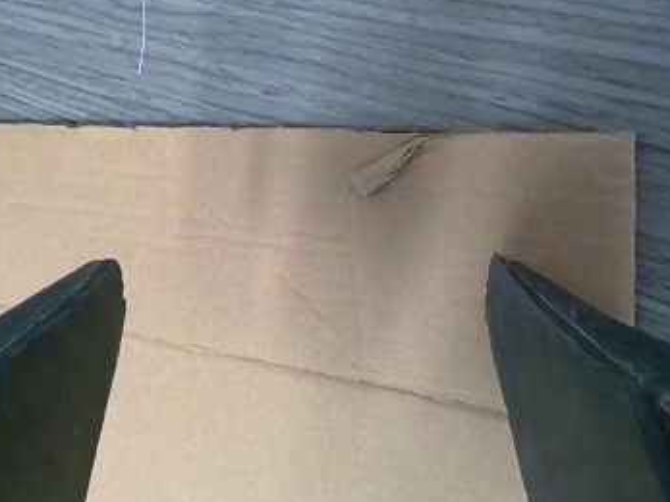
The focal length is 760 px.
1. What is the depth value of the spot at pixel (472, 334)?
164 mm
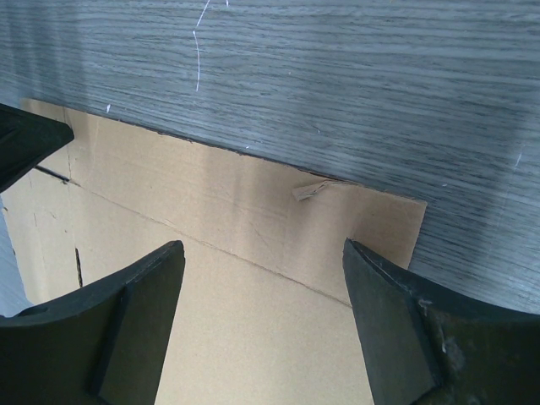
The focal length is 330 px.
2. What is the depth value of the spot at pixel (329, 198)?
152 mm
